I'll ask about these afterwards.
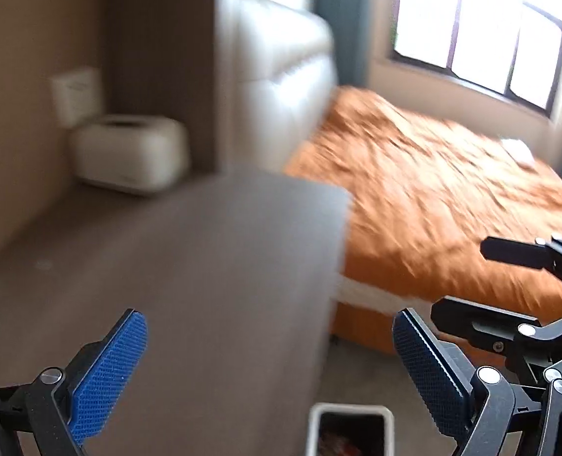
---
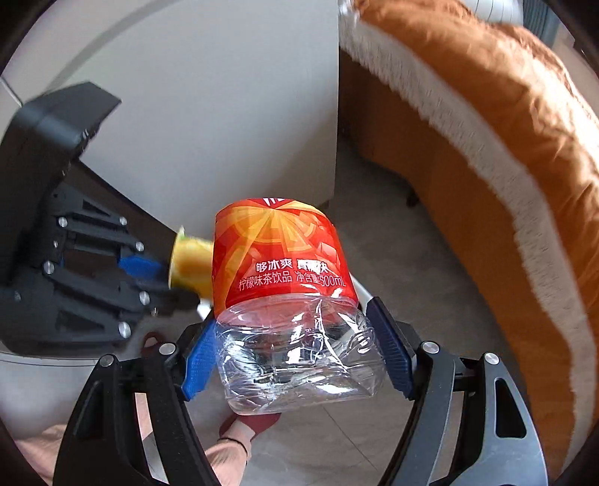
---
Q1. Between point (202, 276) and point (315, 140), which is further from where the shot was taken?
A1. Point (315, 140)

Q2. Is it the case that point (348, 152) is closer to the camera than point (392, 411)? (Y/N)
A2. N

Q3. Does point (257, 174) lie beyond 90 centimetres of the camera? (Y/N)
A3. N

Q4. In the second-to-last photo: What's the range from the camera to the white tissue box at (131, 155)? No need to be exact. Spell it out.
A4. Thirty-seven centimetres

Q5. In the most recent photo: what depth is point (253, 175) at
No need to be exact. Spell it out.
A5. Thirty-five centimetres

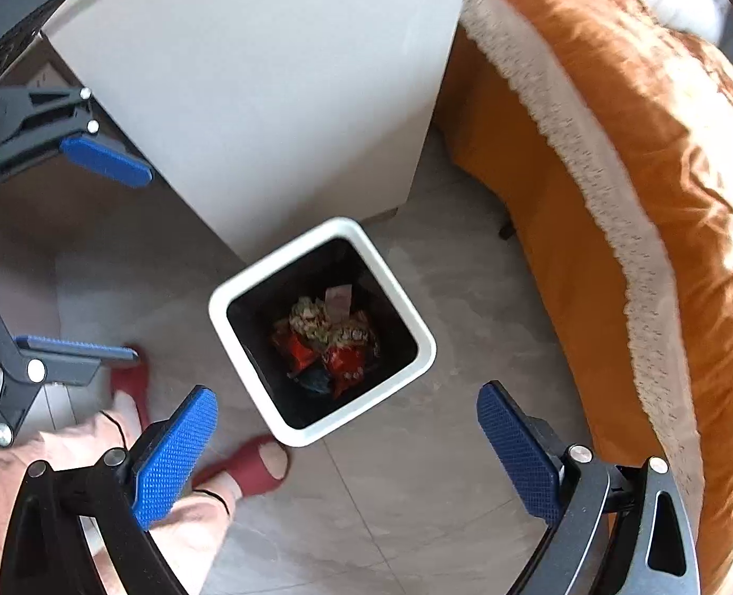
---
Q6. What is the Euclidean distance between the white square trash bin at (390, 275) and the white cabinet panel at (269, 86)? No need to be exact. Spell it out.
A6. Twenty-four centimetres

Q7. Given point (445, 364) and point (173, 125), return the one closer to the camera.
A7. Point (173, 125)

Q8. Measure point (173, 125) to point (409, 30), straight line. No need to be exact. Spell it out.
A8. Twenty-three centimetres

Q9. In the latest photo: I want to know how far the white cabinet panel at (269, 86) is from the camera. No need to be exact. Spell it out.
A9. Twenty-three centimetres

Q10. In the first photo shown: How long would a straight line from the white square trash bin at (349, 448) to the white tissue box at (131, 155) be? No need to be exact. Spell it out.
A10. Ninety-three centimetres

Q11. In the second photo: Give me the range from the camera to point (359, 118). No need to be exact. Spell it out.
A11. Forty-nine centimetres

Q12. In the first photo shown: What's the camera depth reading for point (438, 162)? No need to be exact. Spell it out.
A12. One hundred thirty centimetres

